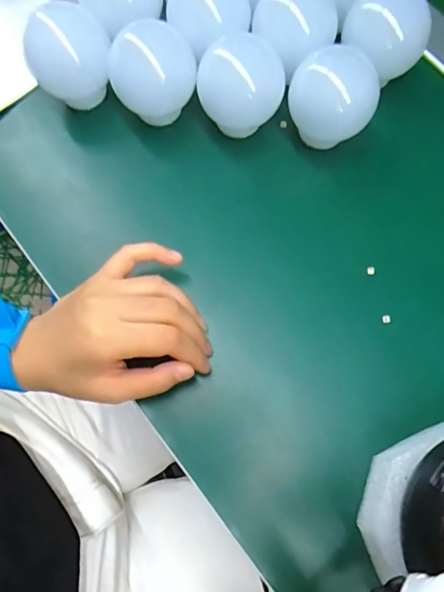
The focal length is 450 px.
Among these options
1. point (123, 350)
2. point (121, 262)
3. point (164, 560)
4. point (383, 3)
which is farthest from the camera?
point (164, 560)

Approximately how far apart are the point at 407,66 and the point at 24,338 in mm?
331

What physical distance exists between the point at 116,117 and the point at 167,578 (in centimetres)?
41.2

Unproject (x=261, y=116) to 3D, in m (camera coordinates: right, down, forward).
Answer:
(0.028, -0.128, 0.321)

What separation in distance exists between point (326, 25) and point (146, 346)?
0.854 feet

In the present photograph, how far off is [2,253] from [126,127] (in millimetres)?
832

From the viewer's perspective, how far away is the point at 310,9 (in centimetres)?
32.1

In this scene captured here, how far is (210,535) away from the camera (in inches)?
17.68

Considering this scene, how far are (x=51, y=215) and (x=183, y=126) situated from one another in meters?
0.125

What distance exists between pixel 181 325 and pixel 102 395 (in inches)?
2.54

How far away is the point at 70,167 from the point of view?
13.92 inches

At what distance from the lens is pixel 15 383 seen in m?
0.297

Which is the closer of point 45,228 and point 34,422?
point 45,228

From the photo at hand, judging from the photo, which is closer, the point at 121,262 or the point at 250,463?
the point at 121,262

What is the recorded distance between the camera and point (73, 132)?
1.144 feet

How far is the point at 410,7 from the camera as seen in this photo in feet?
1.021

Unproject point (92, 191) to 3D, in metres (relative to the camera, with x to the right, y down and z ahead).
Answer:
(-0.103, -0.084, 0.361)

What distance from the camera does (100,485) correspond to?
1.366 ft

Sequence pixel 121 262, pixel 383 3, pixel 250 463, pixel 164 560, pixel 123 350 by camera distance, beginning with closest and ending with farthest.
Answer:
pixel 123 350, pixel 121 262, pixel 383 3, pixel 250 463, pixel 164 560

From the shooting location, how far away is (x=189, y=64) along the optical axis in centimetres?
31.5

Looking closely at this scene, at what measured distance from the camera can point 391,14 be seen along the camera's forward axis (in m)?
0.313

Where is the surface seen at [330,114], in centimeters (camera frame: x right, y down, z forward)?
(7.3, -12.3, 30.5)

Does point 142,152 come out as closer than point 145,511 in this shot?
Yes
